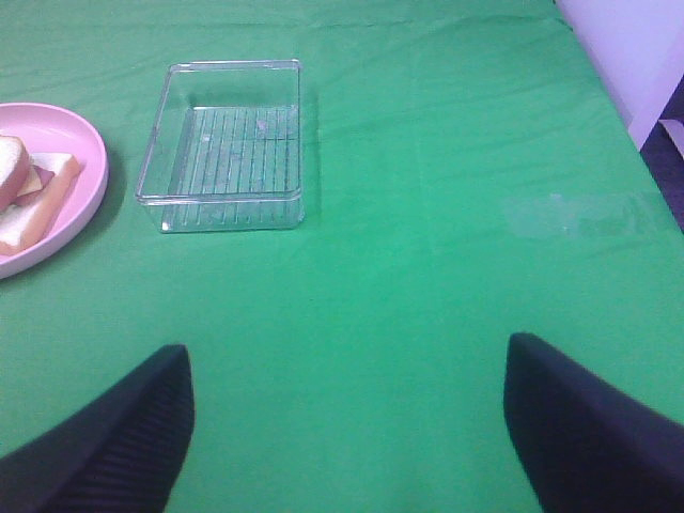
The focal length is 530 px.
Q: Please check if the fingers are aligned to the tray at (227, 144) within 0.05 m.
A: no
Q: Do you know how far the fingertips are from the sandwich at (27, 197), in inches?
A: 16.6 in
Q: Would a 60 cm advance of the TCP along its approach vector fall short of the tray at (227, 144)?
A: no
